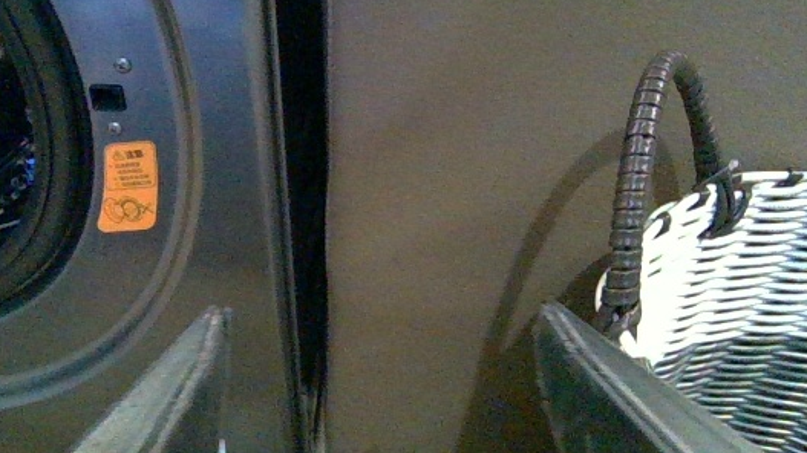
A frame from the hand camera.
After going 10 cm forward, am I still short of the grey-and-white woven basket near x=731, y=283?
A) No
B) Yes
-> B
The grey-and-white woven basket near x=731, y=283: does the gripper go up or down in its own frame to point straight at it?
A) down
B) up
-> A
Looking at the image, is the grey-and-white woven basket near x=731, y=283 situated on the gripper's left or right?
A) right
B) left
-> A
